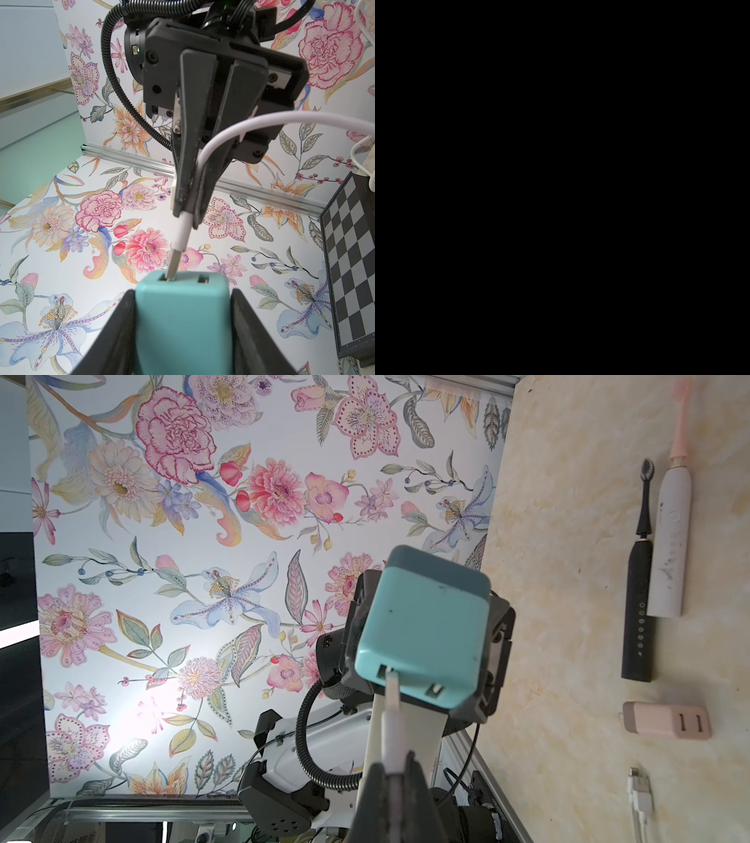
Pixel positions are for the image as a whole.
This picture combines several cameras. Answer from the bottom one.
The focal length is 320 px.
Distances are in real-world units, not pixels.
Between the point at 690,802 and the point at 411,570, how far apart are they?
352mm

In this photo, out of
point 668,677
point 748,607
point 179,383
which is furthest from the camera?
point 179,383

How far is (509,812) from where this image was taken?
511 millimetres

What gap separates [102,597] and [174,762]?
1.311ft

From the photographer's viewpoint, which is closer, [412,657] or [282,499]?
[412,657]

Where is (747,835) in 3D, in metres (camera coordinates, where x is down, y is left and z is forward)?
(0.158, -0.280, 0.224)

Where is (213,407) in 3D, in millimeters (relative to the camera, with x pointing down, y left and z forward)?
(-385, 327, 663)

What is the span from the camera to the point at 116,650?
74.7cm

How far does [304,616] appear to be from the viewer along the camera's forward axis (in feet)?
2.546

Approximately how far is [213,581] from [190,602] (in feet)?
0.225

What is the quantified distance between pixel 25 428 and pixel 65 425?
10.1cm

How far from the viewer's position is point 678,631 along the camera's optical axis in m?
0.281

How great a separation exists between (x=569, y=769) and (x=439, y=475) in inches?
23.55

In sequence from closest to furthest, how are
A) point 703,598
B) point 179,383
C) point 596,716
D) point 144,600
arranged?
1. point 703,598
2. point 596,716
3. point 179,383
4. point 144,600

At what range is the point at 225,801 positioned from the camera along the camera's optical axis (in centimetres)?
84.8

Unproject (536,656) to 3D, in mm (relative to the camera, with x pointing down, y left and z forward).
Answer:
(68, -256, 487)

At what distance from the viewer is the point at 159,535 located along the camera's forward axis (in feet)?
2.313

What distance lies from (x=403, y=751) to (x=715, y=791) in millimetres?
332

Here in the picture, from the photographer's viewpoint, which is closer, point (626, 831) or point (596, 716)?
point (626, 831)

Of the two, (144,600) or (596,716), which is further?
(144,600)

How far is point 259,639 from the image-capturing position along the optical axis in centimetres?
77.6

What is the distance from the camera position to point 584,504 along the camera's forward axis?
41.0 centimetres

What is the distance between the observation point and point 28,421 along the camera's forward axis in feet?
2.109
